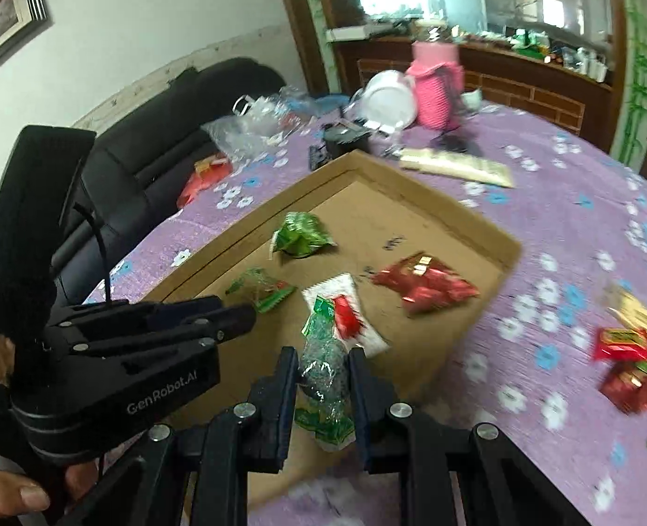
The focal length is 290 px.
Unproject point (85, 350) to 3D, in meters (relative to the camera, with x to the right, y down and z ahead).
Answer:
(-0.082, 0.029, 0.070)

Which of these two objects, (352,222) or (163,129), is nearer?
(352,222)

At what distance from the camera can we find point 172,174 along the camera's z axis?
3.152ft

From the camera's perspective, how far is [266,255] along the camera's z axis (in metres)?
0.272

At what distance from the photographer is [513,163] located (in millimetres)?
308

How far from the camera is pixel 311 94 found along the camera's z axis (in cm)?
145.1

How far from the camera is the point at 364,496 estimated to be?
0.129 m

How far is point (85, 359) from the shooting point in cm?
6.5

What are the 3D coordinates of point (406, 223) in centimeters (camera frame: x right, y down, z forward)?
(7.8, -3.8, 26.0)

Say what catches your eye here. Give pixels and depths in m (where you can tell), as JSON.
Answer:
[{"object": "green candy packet", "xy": [326, 376], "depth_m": 0.104}, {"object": "cardboard tray", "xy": [480, 232], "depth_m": 0.208}, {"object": "purple worktop", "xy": [582, 227]}]

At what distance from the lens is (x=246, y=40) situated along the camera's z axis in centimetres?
118.4

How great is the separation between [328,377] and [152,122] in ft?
4.037

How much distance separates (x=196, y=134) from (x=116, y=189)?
0.390 meters

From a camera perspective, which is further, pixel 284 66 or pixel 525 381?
pixel 284 66

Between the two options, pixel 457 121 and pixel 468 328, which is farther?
pixel 457 121

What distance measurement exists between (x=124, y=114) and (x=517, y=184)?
141.9cm

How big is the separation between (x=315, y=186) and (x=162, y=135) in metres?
1.005

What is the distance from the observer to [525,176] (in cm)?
28.7
